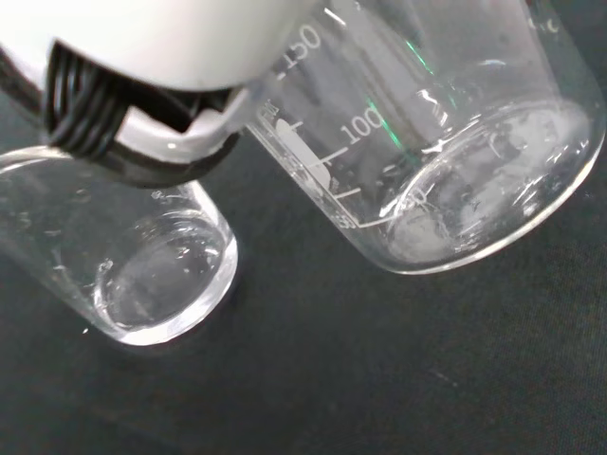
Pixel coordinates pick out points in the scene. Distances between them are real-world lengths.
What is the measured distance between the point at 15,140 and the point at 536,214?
0.305m

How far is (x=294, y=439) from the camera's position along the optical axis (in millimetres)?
181

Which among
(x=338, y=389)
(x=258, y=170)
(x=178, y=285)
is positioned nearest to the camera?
(x=338, y=389)

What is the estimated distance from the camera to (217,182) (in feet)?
0.892

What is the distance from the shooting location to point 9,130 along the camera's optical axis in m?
0.368

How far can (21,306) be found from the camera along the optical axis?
0.264m

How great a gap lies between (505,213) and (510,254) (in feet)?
0.049

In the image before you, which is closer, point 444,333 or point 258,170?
point 444,333

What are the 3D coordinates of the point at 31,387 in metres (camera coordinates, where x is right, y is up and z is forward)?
(-0.109, -0.063, 0.232)

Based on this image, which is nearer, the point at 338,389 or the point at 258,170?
the point at 338,389

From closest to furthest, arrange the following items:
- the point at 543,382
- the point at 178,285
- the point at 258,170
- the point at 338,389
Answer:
the point at 543,382
the point at 338,389
the point at 178,285
the point at 258,170

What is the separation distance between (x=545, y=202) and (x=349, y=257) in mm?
71

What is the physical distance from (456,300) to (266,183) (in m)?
0.105

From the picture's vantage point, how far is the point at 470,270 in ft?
0.647

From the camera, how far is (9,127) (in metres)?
0.370

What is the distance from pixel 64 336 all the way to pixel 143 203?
0.065 metres

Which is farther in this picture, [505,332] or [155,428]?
[155,428]

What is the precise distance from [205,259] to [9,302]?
0.103 metres

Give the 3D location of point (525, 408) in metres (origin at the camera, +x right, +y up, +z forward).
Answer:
(0.062, -0.050, 0.164)

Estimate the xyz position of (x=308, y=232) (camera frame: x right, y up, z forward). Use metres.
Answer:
(0.001, -0.002, 0.233)

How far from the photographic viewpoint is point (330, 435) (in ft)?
0.584

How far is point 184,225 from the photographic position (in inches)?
9.69

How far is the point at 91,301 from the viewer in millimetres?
237
